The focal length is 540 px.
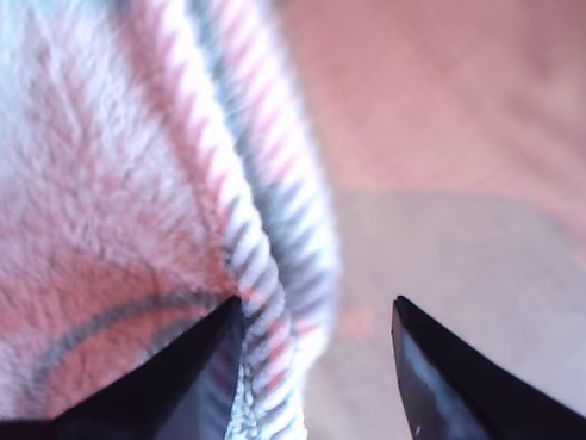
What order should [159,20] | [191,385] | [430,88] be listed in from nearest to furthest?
[191,385], [159,20], [430,88]

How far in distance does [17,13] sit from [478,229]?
0.473ft

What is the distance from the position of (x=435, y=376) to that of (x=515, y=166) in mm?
99

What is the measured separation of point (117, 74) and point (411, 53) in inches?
3.49

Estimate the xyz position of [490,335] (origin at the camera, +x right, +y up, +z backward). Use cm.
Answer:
(6.4, -3.8, -17.6)

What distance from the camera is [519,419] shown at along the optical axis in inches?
3.09

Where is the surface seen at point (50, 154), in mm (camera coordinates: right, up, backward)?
(-62, 17, -140)

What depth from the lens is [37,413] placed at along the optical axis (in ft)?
0.46

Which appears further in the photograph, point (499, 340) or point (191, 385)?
point (499, 340)

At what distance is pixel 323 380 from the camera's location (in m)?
0.17

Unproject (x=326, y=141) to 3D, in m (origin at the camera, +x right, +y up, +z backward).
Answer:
(0.011, 0.024, -0.166)

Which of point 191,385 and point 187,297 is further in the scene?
point 187,297

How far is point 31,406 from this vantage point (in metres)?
0.14

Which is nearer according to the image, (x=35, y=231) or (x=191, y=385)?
(x=191, y=385)

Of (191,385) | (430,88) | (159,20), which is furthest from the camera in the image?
(430,88)

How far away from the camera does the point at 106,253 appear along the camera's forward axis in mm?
143

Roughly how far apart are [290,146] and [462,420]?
89 millimetres

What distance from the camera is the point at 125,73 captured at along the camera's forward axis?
138 millimetres

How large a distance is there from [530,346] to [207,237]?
0.11 m

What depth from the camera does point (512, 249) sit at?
175 mm

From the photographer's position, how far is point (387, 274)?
171mm

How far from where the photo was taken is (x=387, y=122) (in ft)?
0.55
